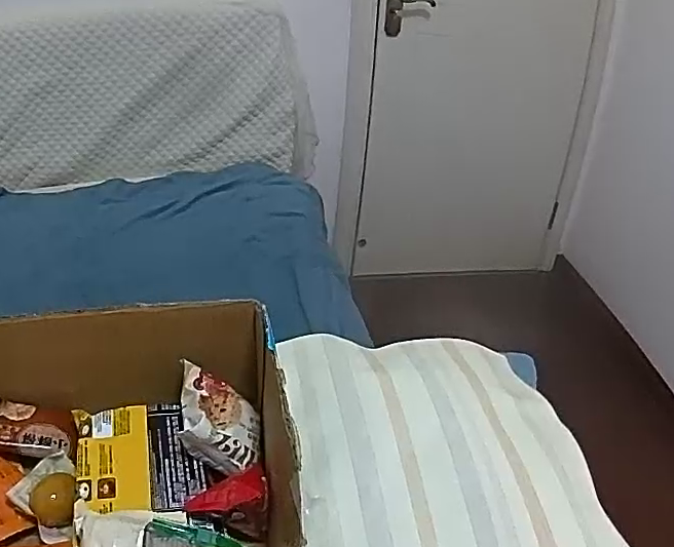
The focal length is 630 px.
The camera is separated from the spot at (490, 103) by 6.3 feet.
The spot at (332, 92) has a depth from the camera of 5.8 feet.
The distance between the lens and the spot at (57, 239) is 4.3 feet.
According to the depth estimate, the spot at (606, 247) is 6.9 feet from the camera.
